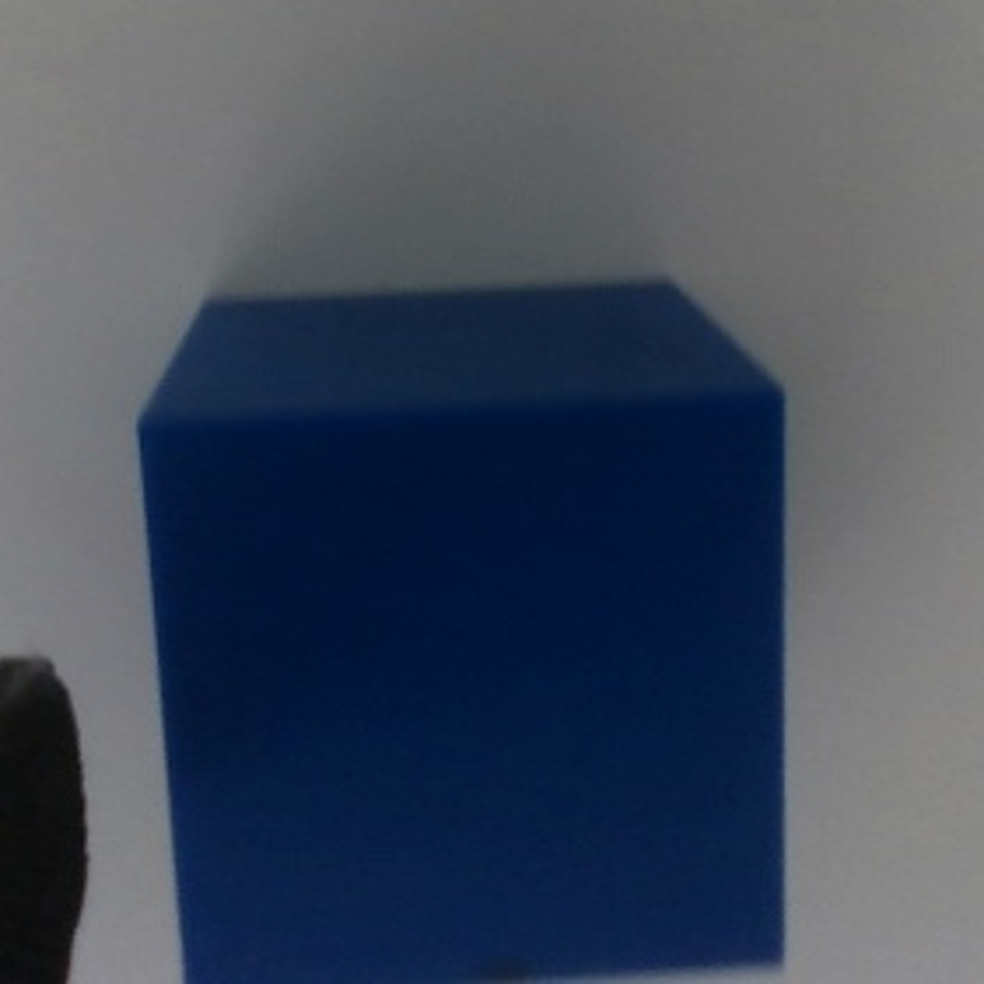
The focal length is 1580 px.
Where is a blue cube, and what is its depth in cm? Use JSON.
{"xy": [467, 470], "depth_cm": 12.9}
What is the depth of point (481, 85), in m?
0.163
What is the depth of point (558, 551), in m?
0.131
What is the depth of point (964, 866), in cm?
19.1
